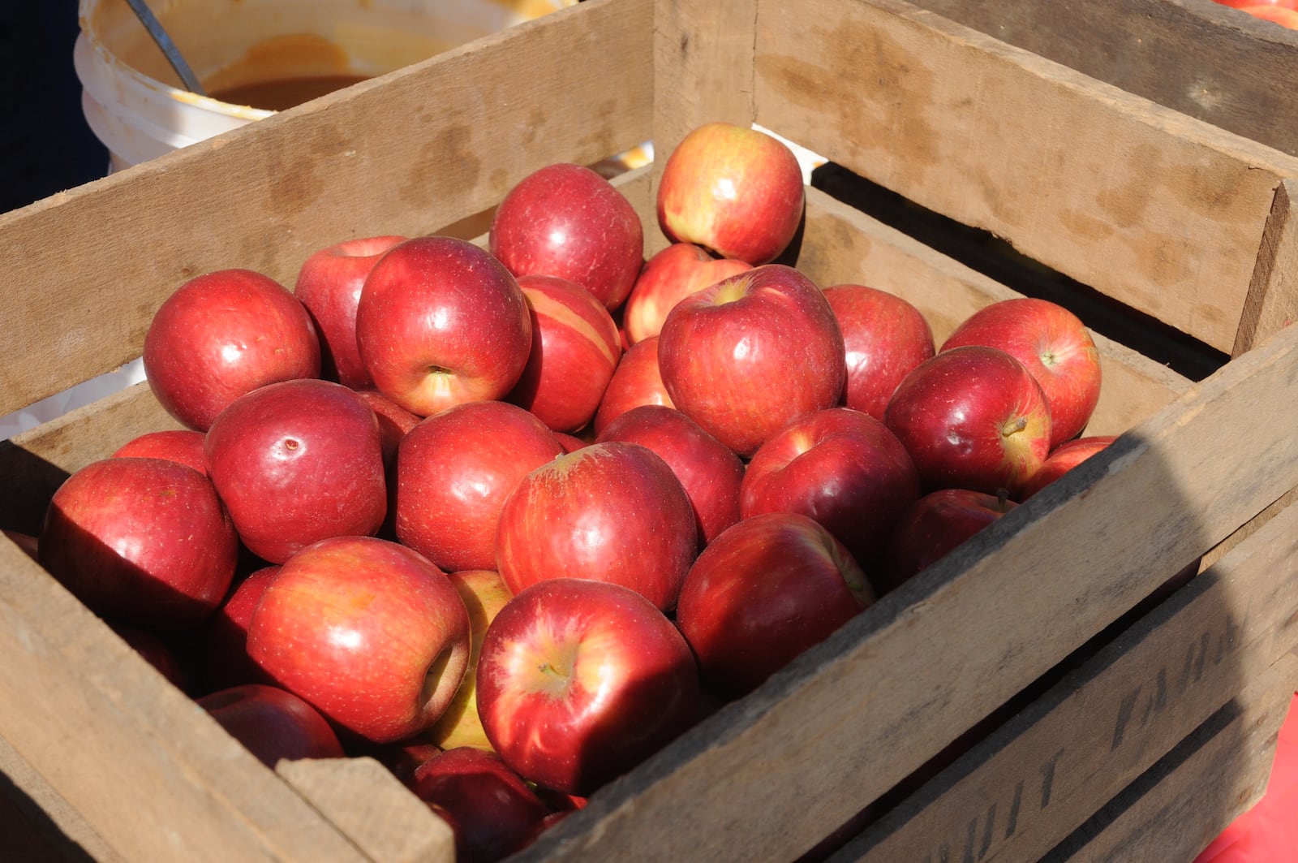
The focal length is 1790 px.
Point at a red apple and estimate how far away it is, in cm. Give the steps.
Pixel: (365, 636)
Edges: (269, 586), (458, 685)
Size in pixels = sqrt((458 - 269)^2 + (685 - 586)^2) = 213 px
True size ≈ 7.5 cm
Depth = focal length * true size / size in pixels = 1790 * 7.5 / 213 = 63.0 cm
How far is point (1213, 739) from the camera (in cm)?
74.1
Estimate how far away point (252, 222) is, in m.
0.770
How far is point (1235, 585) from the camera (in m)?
0.688
